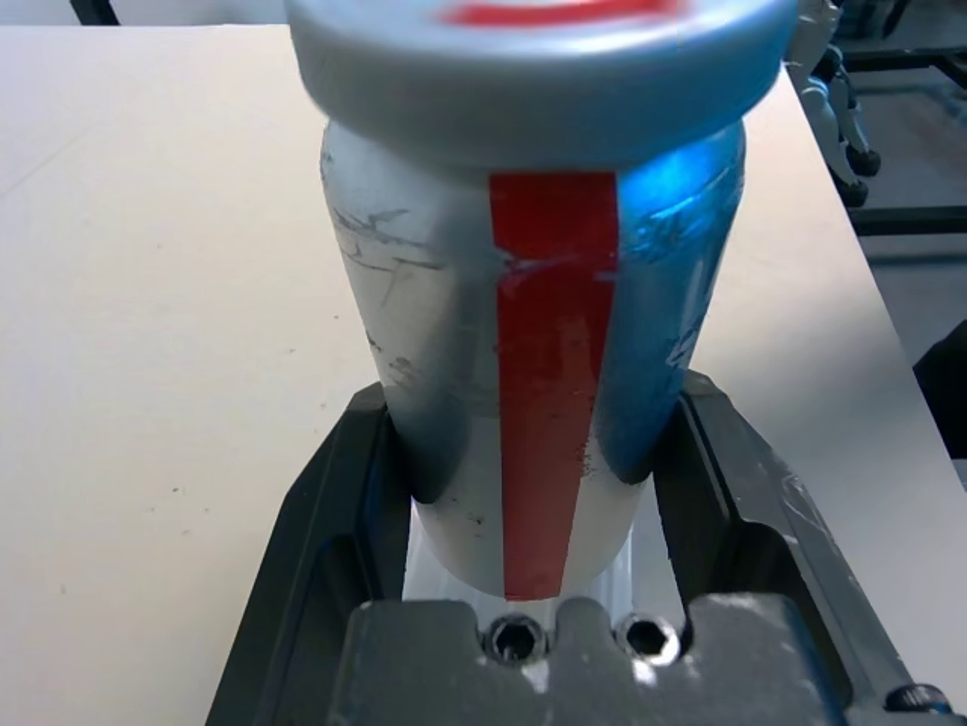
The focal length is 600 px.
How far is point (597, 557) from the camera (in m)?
0.138
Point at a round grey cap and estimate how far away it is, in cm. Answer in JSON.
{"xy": [499, 83], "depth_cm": 5.8}
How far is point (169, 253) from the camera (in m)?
0.353
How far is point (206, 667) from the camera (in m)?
0.193
